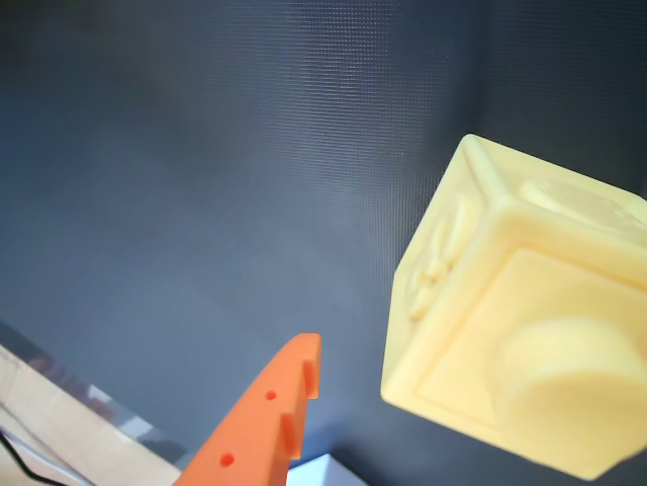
The point at (604, 72) is how far from the camera? Roughly is fine.
6 inches
Along the viewing direction, how far away is the point at (569, 54)? Roughly is fine.
6 inches
Distance between the point at (526, 16) and the point at (597, 107) please
Roughly is fine.
2 inches
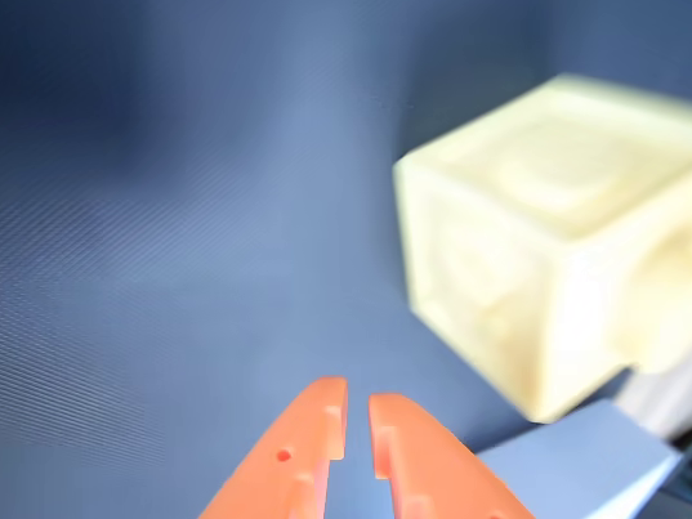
The block @ (570, 241) is how far from the camera? Roughly is fine.
5 inches
Along the viewing direction, how far away is the point at (507, 241)? Roughly is fine.
6 inches
Distance between the block @ (570, 241) and the point at (449, 303) please
Roughly is fine.
3 inches
